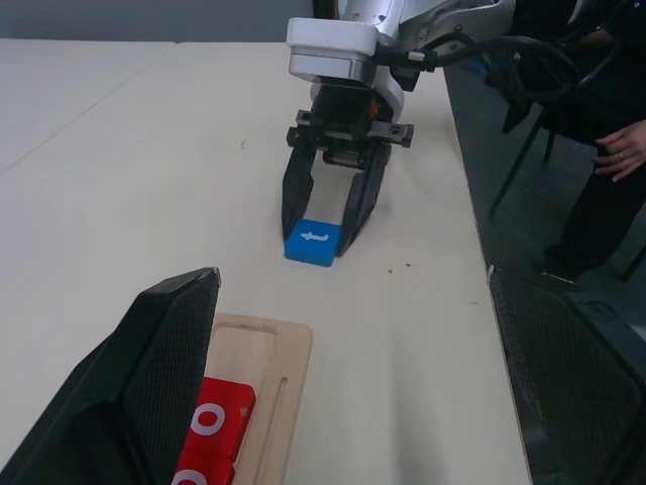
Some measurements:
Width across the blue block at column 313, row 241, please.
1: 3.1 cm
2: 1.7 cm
1
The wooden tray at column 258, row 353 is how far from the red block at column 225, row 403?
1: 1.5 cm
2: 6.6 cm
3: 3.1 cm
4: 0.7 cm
3
